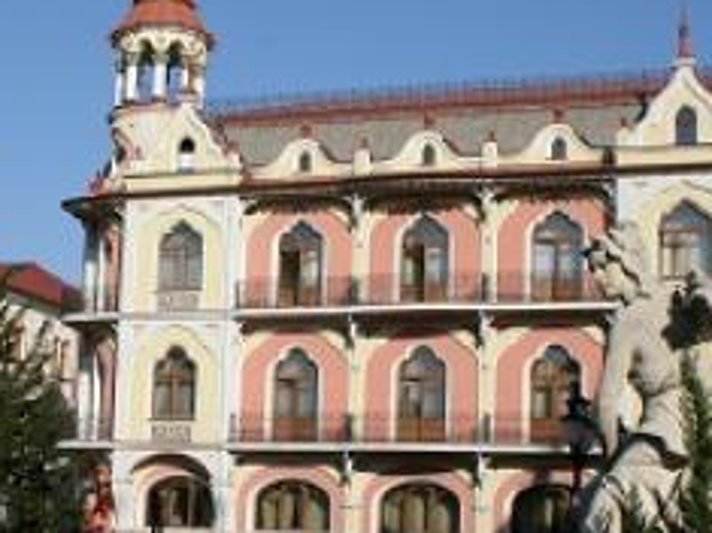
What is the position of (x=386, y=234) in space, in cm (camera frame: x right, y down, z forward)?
(86, -92, 4529)

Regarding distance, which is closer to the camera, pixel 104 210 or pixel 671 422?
pixel 671 422

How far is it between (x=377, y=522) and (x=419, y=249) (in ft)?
26.1

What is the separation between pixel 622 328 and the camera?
8188 mm

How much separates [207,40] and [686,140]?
16.1 m

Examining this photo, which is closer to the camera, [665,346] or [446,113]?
[665,346]

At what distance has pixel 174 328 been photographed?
150 ft

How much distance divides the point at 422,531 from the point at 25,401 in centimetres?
2178

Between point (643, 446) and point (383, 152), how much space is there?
39.0 m

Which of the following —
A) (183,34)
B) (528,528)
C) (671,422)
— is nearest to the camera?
(671,422)

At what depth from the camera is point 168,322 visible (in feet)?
151

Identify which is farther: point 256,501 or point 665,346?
point 256,501

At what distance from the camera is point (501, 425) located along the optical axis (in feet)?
140

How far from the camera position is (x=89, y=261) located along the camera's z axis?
4836 centimetres

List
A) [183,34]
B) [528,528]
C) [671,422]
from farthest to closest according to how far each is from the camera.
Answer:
[183,34], [528,528], [671,422]

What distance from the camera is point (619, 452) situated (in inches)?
317

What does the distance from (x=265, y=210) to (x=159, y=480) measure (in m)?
8.67

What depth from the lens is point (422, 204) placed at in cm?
4497

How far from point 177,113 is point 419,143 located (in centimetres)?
771

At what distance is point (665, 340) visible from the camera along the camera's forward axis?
26.8ft

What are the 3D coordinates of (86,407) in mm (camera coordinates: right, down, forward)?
(-8317, 4338, 47108)

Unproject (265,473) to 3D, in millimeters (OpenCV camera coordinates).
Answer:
(-2655, 6061, 44867)

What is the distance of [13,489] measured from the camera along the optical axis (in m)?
22.5
